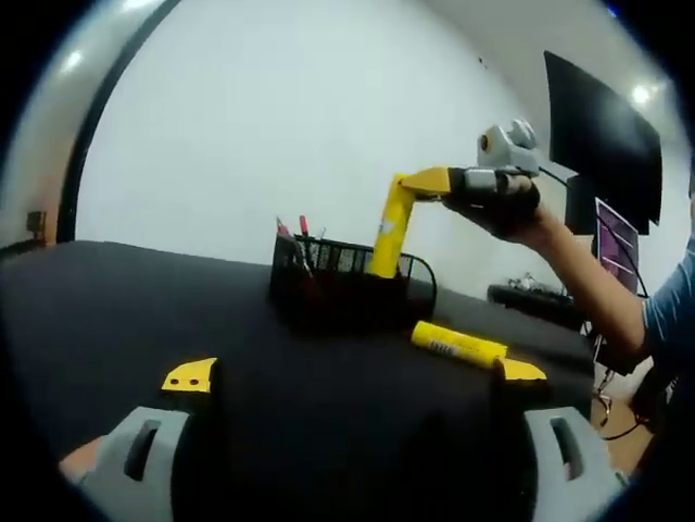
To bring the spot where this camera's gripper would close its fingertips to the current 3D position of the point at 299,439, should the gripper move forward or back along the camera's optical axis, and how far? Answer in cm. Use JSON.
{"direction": "back", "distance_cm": 3.1}

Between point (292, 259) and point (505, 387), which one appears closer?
point (505, 387)

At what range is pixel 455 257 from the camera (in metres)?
0.972

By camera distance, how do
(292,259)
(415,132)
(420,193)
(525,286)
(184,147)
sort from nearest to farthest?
(420,193) < (292,259) < (184,147) < (415,132) < (525,286)

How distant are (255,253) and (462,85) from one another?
1278mm

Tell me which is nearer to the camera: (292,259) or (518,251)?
(292,259)

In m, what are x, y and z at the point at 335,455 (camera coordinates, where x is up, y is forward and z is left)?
(-0.099, 0.087, 0.009)

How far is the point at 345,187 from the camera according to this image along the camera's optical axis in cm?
67.9

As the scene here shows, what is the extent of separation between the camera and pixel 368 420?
12.0 cm

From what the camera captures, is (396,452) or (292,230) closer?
(396,452)

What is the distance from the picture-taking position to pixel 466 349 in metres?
0.213

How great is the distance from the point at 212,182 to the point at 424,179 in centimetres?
53.7

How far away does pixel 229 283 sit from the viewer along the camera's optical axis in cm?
35.6

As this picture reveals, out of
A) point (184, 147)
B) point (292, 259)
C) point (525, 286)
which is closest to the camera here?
point (292, 259)

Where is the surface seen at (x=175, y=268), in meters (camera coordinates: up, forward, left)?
(-0.011, 0.353, 0.346)

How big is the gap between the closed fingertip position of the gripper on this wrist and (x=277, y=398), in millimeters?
59

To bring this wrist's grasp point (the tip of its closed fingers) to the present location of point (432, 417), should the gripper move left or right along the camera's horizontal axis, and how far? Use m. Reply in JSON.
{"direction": "right", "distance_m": 0.058}

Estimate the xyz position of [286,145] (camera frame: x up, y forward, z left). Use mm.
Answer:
(327, 567, 186)

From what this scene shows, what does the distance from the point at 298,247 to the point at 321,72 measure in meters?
0.640

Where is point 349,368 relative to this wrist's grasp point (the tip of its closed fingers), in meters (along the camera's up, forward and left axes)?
(-0.039, 0.058, 0.000)

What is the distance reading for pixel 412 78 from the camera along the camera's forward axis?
2.326 ft

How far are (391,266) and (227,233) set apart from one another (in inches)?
19.25

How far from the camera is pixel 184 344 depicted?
0.478 feet

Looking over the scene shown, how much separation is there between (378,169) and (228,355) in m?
0.707

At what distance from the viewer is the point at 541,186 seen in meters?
1.277

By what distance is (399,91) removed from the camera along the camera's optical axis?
0.695 meters

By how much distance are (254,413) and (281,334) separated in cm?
11.8
